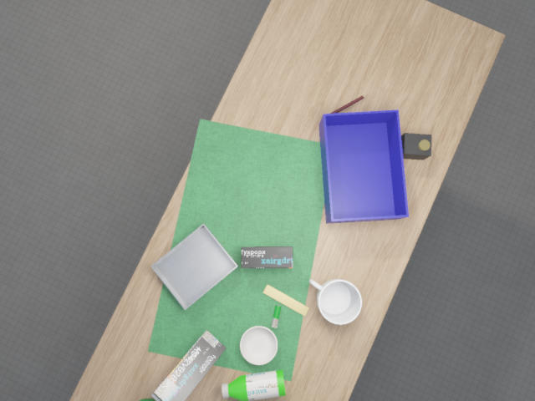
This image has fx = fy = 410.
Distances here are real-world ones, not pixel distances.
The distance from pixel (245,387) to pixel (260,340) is 4.1 inches.
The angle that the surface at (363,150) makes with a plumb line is 90 degrees.
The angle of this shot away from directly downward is 7 degrees.
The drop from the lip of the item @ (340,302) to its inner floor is 3.0 inches.
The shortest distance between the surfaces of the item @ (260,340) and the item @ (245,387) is 0.7 inches.
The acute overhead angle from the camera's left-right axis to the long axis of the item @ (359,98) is 29 degrees.
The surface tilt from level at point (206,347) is 30 degrees.
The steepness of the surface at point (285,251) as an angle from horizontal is 0 degrees.
